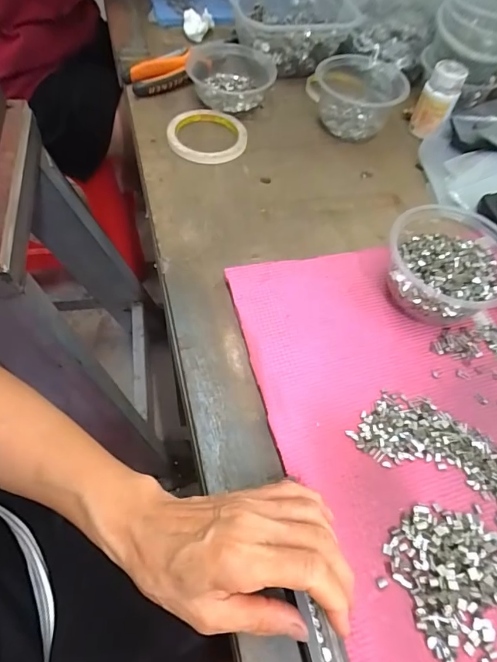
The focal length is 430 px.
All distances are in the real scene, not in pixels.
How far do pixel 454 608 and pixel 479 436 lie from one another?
0.417ft

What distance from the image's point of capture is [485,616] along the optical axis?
281 mm

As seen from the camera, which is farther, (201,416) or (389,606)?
(201,416)

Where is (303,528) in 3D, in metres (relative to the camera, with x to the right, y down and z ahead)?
(0.032, 0.117, 0.257)

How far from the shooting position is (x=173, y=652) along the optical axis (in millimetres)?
490

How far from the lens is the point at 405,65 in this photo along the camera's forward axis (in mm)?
631

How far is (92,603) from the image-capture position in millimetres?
505

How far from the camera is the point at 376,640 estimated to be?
0.28 meters

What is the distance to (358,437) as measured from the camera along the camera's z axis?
343 mm

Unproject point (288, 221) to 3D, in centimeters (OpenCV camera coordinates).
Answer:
(4.5, -12.2, 48.5)

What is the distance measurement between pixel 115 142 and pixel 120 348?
513 millimetres

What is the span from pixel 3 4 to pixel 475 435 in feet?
3.04

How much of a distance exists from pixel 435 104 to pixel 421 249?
0.867ft

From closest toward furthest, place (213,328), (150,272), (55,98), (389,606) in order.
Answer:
1. (389,606)
2. (213,328)
3. (55,98)
4. (150,272)

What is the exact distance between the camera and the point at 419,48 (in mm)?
626

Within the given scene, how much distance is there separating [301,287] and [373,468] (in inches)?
6.94

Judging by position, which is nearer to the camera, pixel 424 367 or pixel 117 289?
pixel 424 367

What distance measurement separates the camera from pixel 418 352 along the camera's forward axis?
0.39 meters

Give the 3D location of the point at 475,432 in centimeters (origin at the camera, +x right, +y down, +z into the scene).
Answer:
(18.2, 8.1, 34.8)

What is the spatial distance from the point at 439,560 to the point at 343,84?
61.9cm

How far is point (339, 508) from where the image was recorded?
31.8 centimetres

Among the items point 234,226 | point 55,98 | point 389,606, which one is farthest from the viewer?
point 55,98
